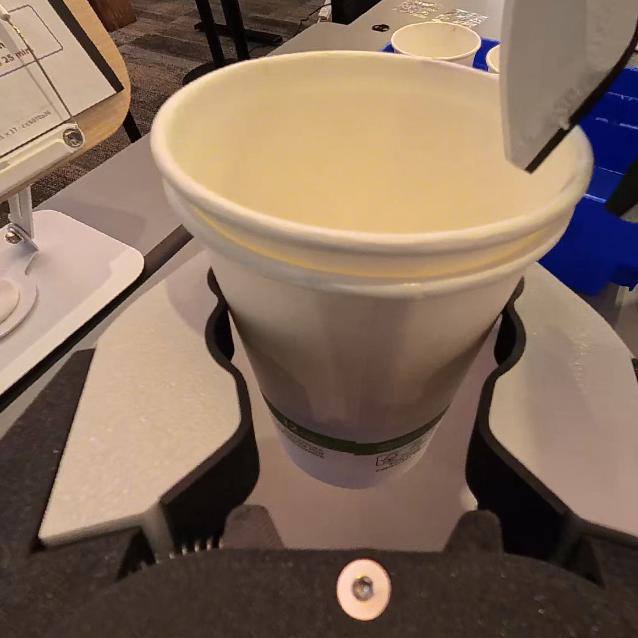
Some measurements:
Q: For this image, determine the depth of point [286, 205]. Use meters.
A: 0.136 m.
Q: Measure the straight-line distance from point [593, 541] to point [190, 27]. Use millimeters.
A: 3154 mm.
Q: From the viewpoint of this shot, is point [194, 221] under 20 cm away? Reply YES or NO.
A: YES.
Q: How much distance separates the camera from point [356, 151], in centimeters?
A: 13.3 cm.
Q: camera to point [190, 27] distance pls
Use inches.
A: 100.6 in.
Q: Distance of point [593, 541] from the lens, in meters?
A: 0.058 m.
